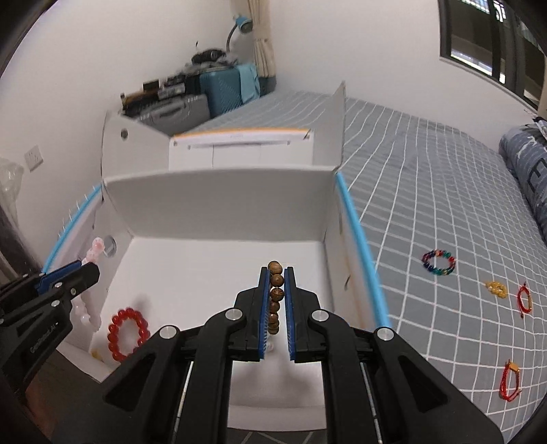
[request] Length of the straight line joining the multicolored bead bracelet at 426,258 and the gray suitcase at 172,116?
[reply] Looks like 98.3 cm.
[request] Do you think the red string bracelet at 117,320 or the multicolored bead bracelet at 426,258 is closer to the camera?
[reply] The red string bracelet, it seems.
